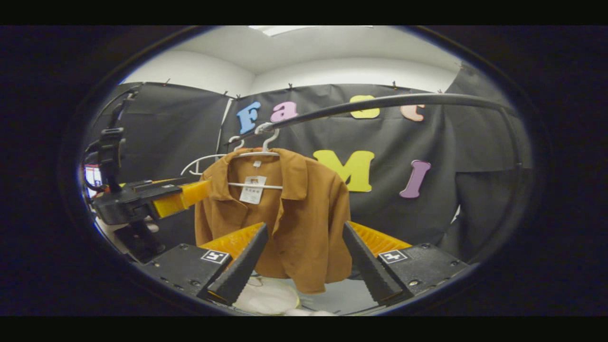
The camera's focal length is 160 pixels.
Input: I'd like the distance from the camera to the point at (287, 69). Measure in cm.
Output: Approx. 132.8cm
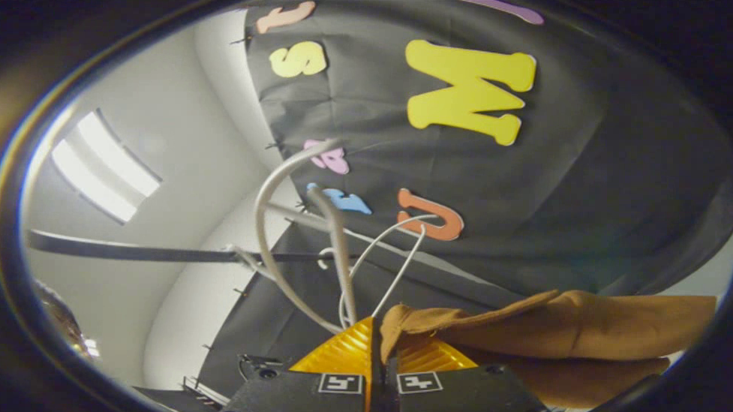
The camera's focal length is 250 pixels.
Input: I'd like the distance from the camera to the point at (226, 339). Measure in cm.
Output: Approx. 113.4cm
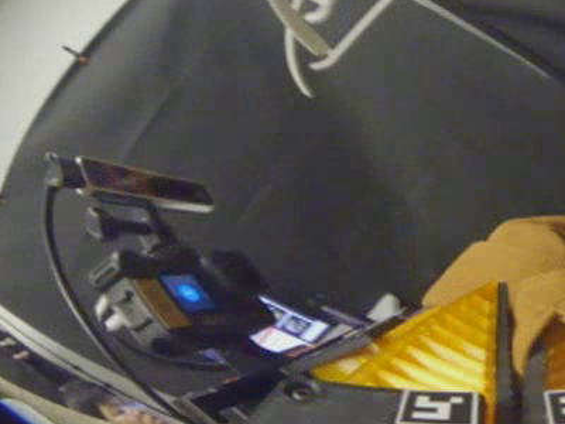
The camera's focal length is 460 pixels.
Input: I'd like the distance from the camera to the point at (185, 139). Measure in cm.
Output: Approx. 156.2cm
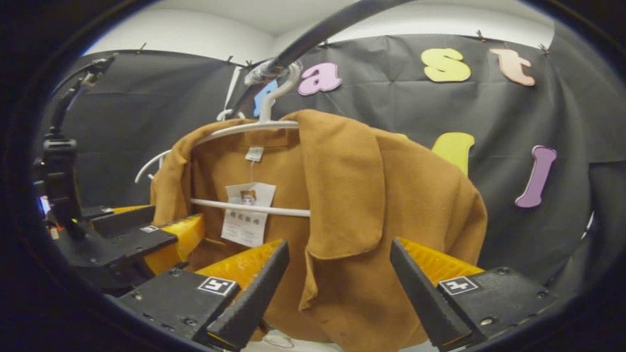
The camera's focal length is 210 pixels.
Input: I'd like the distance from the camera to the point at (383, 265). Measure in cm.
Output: Approx. 14.2cm
